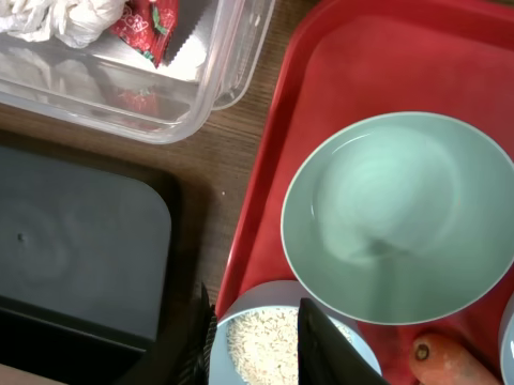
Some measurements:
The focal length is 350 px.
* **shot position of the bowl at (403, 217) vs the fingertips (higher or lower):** higher
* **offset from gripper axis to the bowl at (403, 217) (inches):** 3.8 to the right and 1.6 down
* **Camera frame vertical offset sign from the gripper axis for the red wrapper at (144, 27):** up
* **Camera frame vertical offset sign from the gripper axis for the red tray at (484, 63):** up
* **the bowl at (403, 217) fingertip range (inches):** 6.4
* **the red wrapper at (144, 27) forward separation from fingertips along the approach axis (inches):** 5.7
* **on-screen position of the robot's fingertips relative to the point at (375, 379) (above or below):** above
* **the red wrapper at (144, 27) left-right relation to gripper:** left
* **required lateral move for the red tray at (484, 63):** right
